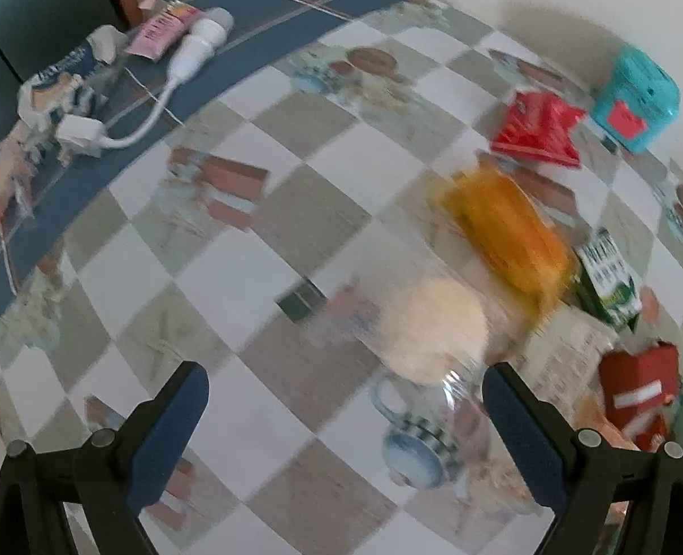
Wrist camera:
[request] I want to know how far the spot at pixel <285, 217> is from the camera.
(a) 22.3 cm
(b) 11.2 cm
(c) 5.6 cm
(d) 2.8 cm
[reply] a
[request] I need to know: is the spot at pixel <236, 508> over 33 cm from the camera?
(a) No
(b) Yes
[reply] a
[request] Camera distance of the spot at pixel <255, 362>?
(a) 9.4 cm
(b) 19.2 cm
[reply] b
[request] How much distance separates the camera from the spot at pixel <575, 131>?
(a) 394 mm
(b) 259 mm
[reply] b
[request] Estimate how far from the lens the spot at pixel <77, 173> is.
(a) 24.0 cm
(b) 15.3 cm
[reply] a
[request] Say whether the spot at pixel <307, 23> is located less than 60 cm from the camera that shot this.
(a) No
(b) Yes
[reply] b
